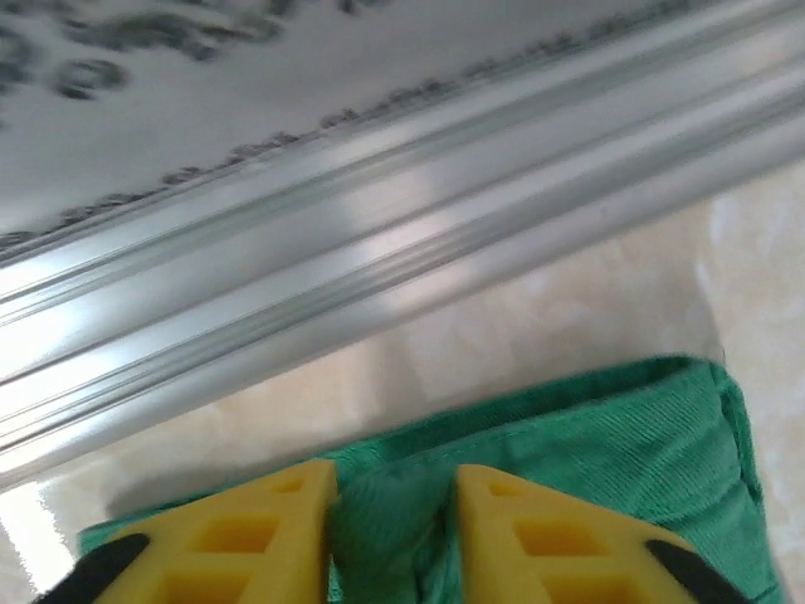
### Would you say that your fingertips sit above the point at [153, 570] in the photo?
Yes.

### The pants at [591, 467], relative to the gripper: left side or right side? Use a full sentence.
In the photo, the pants at [591, 467] is found to the right of the gripper.

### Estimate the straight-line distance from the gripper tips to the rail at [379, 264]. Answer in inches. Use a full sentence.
Measured at the fingertips, my distance to the rail at [379, 264] is 3.1in.

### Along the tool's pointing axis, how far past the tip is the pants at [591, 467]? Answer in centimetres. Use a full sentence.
The forward distance from the fingertips along the gripper's axis to the pants at [591, 467] is 3.1cm.

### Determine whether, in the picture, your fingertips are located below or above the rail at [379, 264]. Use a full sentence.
In the picture, the fingertips are below the rail at [379, 264].

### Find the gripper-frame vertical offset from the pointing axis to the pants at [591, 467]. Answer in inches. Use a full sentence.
The up/down move of the end effector in its own frame that lines it up with the pants at [591, 467] is 1.0in down.

